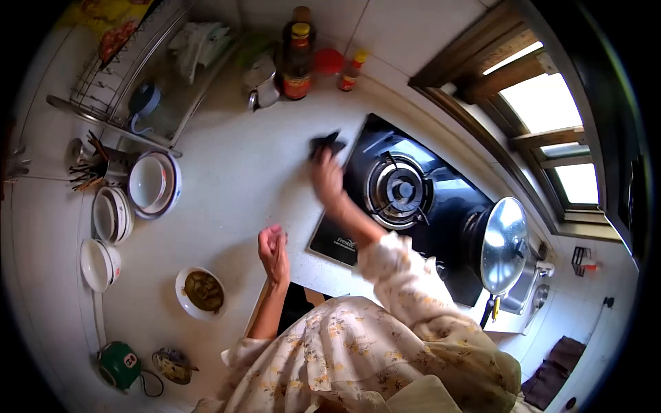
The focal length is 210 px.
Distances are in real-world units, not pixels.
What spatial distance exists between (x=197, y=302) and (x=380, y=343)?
49.3 centimetres

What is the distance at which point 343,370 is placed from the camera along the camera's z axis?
0.632ft

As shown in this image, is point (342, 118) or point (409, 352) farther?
point (342, 118)

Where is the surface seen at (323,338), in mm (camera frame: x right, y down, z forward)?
(3, 177, 254)

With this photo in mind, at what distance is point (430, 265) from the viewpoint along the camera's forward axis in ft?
1.070

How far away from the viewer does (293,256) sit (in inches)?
20.97

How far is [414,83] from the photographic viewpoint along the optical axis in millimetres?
431

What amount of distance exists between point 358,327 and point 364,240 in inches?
6.44

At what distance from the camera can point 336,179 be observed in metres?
0.466

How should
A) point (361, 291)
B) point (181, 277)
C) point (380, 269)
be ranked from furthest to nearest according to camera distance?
point (361, 291), point (181, 277), point (380, 269)

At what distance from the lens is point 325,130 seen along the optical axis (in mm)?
535

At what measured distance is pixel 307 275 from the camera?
0.539m

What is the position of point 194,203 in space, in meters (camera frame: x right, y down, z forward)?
(-0.324, -0.015, 0.473)

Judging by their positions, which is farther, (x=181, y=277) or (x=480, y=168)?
(x=480, y=168)

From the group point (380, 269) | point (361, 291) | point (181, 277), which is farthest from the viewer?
point (361, 291)

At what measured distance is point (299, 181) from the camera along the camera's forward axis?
20.50 inches

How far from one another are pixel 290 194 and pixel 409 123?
0.413m

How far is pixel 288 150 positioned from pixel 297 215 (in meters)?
0.164

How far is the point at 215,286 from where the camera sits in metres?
0.471

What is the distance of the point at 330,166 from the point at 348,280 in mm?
311

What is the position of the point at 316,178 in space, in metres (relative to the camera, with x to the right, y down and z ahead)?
(-0.012, -0.068, 0.463)

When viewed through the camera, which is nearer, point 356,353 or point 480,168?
point 356,353

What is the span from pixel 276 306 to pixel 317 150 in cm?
36.8
